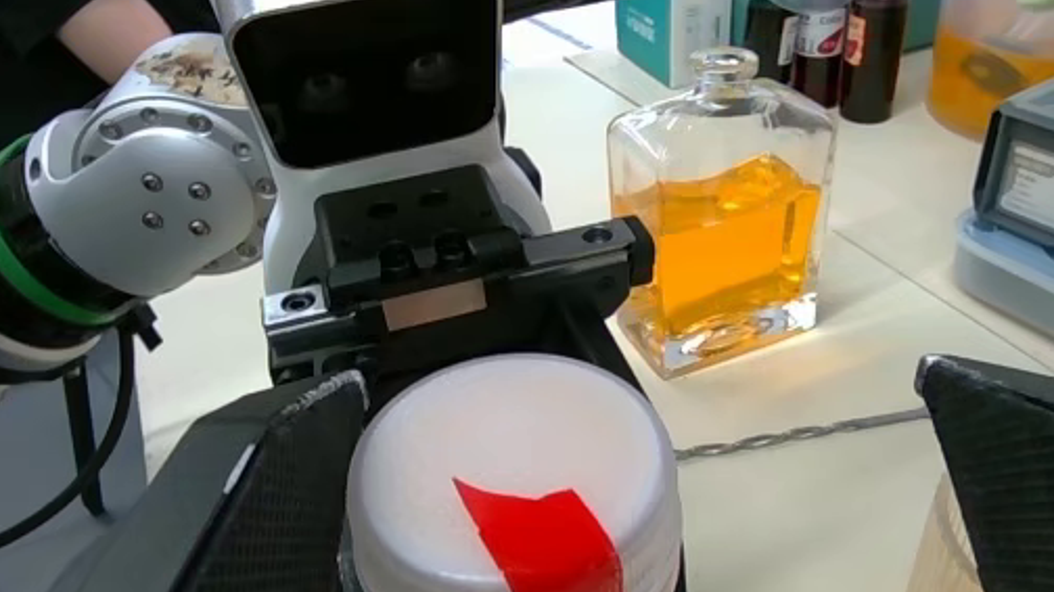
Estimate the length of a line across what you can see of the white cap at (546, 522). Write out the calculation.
Physical size ≈ 3.6 cm
Endpoints: (354, 545), (678, 507)
Size in pixels = sqrt((678 - 354)^2 + (545 - 507)^2) = 326 px
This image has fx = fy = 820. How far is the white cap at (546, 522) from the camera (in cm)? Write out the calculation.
Distance = focal length * physical size / size in pixels = 820 * 3.6 / 326 = 9.1 cm
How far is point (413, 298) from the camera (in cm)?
14.5
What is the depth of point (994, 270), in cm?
39.7
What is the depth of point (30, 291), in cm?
22.5
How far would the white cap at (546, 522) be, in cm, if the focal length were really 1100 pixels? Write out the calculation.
Distance = focal length * physical size / size in pixels = 1100 * 3.6 / 326 = 12.1 cm
